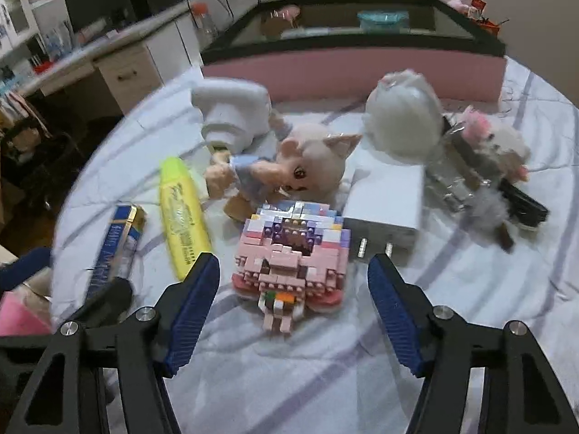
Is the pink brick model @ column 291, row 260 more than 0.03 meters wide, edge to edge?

Yes.

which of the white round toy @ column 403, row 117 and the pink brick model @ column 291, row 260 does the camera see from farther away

white round toy

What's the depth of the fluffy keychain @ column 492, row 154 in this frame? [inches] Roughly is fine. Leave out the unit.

5

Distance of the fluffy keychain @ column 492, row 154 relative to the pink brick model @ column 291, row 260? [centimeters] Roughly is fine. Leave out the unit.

12

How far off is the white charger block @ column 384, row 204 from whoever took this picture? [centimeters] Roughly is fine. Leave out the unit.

13

